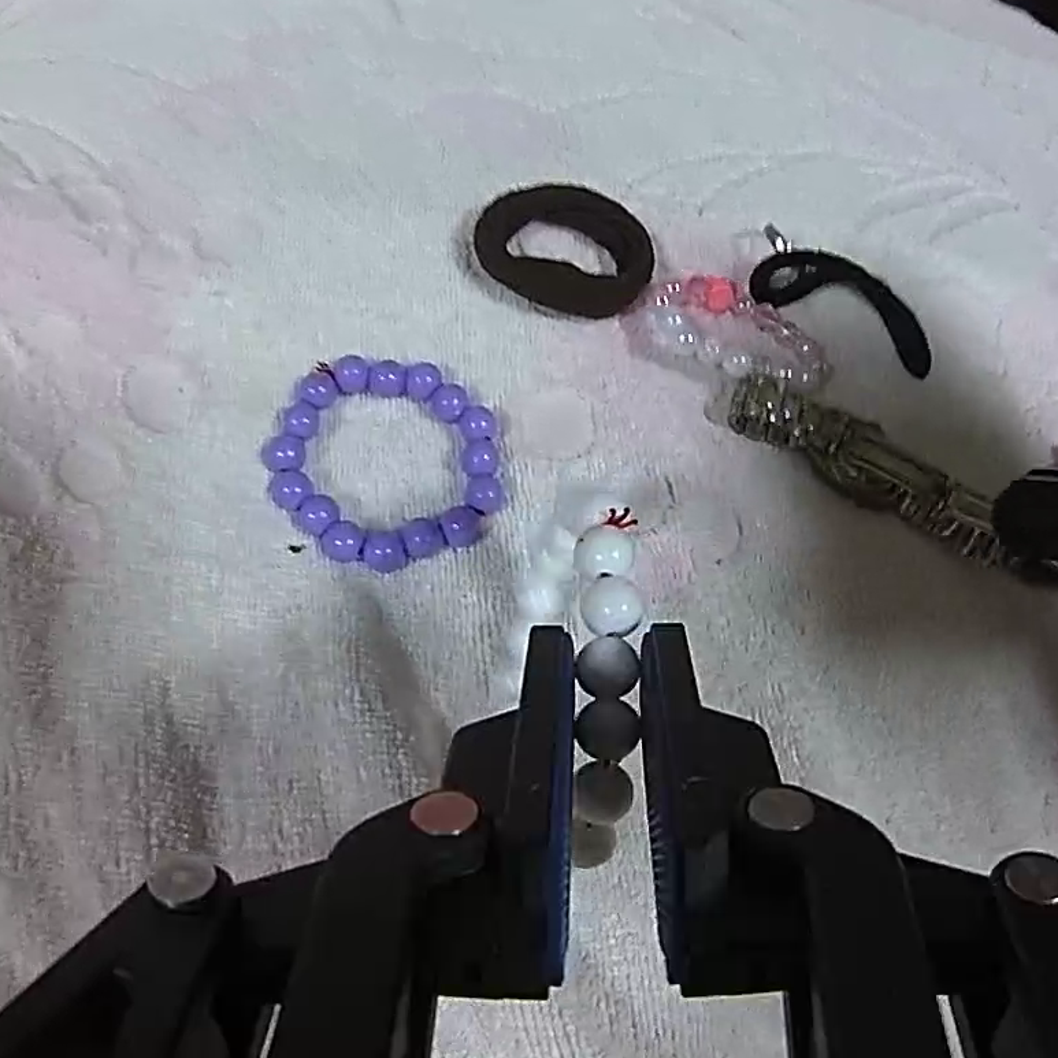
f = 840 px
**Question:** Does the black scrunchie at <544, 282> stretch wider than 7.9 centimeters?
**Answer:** No.

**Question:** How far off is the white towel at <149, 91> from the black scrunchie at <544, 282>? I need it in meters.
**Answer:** Around 0.168 meters.

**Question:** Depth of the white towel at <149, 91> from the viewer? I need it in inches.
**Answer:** Around 9.8 inches.

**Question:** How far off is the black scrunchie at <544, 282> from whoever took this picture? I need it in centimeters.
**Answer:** Around 21.8 centimeters.

